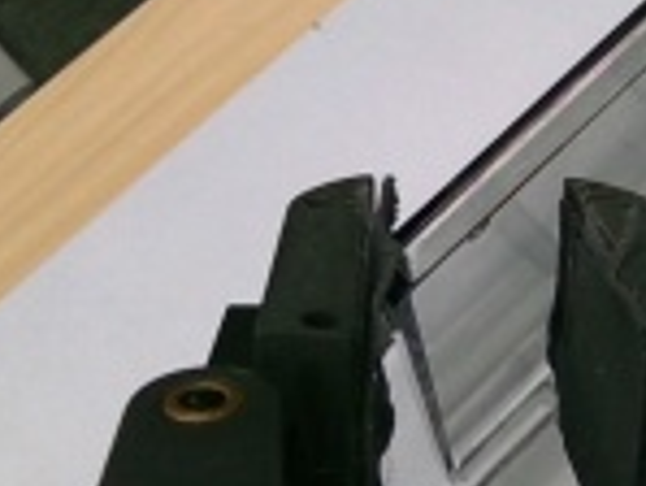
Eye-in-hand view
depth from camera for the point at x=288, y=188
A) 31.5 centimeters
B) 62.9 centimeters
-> A) 31.5 centimeters
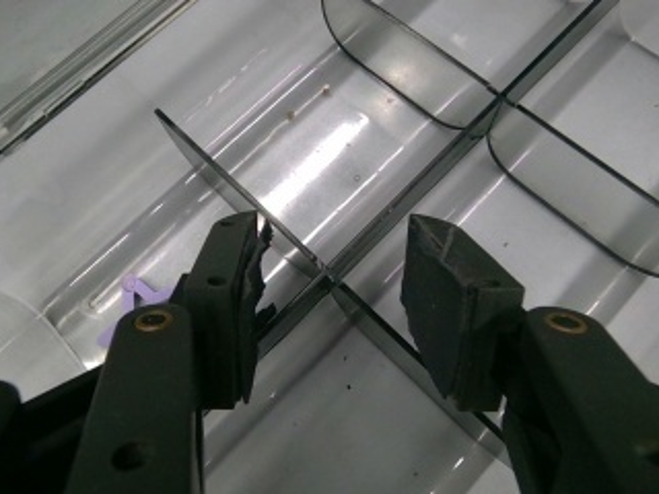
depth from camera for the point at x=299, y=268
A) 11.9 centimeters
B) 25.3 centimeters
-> A) 11.9 centimeters
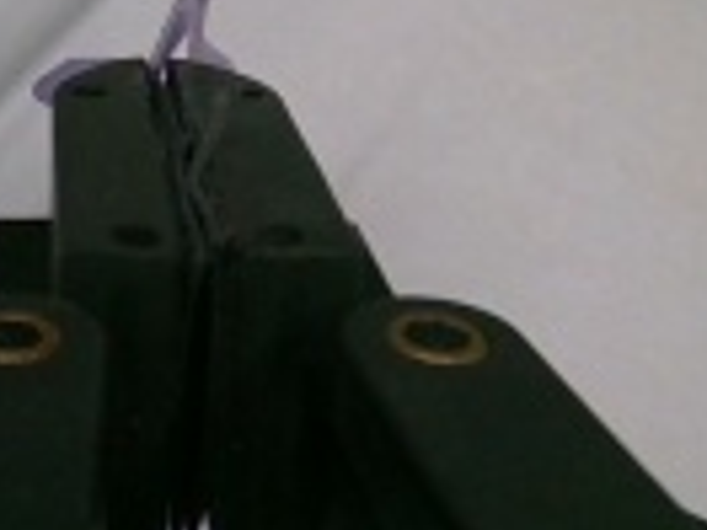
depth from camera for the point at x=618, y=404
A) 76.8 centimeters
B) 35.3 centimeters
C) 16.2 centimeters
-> C) 16.2 centimeters
